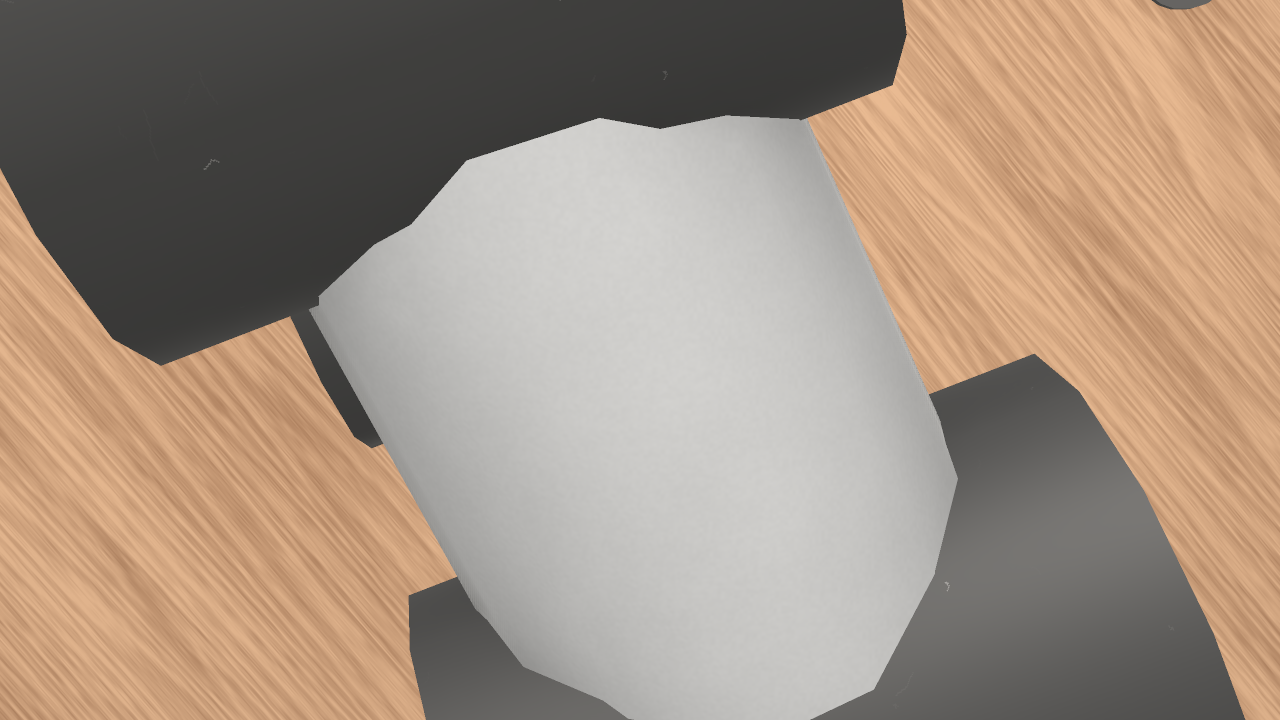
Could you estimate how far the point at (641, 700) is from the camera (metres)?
0.262 m
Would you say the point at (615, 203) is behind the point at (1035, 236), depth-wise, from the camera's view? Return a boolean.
false
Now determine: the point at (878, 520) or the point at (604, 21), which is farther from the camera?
the point at (878, 520)
